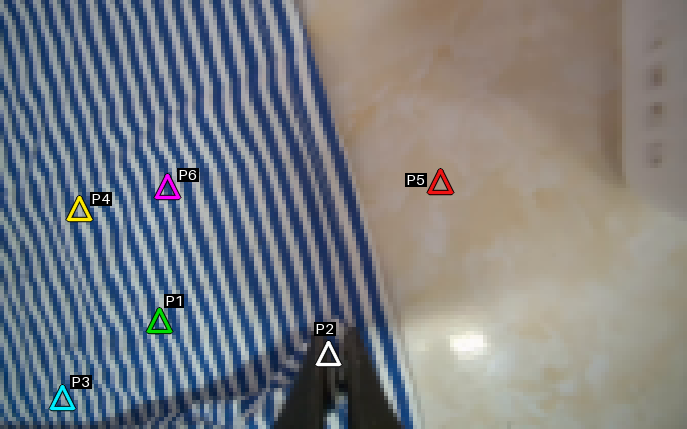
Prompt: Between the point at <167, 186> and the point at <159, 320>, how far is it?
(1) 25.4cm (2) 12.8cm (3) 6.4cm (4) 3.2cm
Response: 3

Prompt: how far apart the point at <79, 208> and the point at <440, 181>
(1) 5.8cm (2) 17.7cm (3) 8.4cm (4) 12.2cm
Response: 2

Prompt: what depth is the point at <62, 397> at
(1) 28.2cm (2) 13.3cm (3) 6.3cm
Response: 2

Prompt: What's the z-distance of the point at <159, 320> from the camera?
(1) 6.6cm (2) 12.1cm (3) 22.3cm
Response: 2

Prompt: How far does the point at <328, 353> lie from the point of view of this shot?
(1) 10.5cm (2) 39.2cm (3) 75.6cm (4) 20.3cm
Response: 1

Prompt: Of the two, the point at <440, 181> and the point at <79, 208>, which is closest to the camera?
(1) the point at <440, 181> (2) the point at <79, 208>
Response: 1

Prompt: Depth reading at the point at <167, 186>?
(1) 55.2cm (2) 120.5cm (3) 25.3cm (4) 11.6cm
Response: 4

